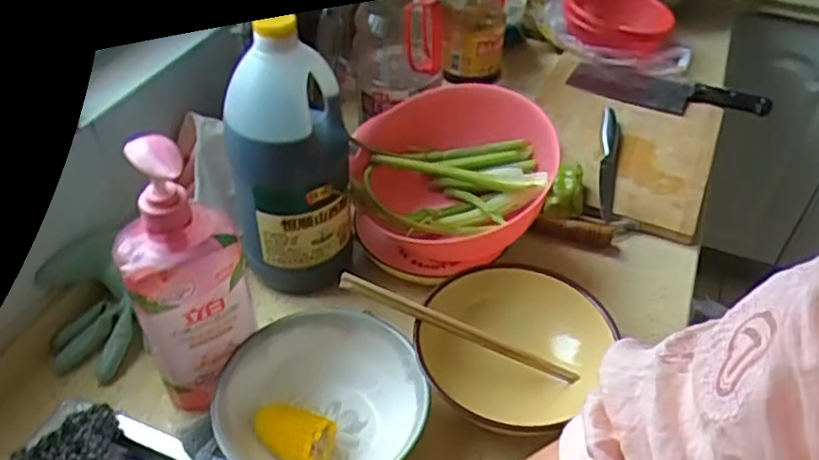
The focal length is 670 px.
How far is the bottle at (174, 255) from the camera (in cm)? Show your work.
Edges: (127, 143), (219, 377)
True span ~ 20.1 cm
Span in pixels = sqrt((219 - 127)**2 + (377 - 143)**2) = 251 px
Distance = focal length * true span / span in pixels = 670 * 20.1 / 251 = 53.7 cm
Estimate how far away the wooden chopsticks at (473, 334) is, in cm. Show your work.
Edges: (339, 277), (578, 377)
True span ~ 23.2 cm
Span in pixels = sqrt((578 - 339)**2 + (377 - 277)**2) = 259 px
Distance = focal length * true span / span in pixels = 670 * 23.2 / 259 = 60.0 cm
